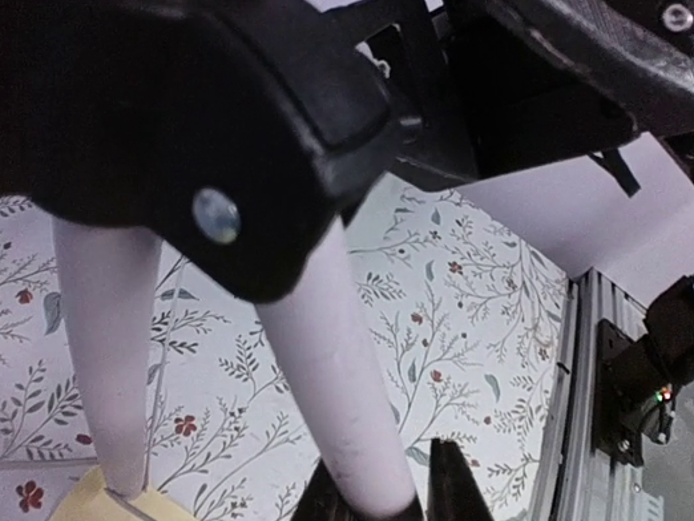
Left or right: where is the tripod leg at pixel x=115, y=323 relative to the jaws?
Left.

